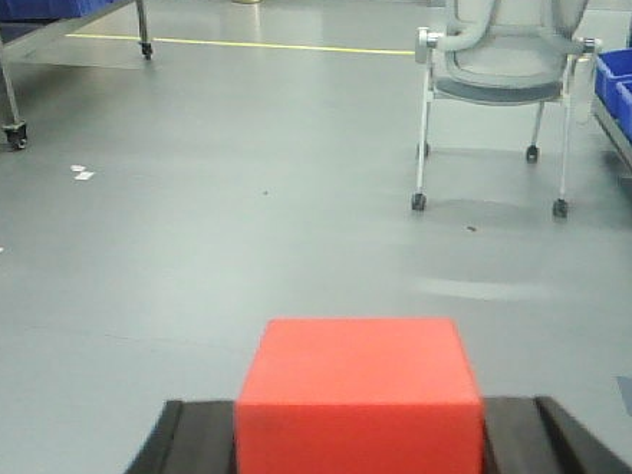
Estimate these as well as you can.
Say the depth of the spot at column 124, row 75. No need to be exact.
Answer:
374 centimeters.
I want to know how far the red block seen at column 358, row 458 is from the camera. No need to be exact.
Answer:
10 centimeters.
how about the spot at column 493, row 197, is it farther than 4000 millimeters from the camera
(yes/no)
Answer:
No.
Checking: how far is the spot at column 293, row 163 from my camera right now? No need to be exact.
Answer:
271 centimeters.
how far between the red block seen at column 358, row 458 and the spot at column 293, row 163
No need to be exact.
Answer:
263 centimeters.
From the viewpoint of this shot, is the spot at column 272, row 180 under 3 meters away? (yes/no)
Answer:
Yes.
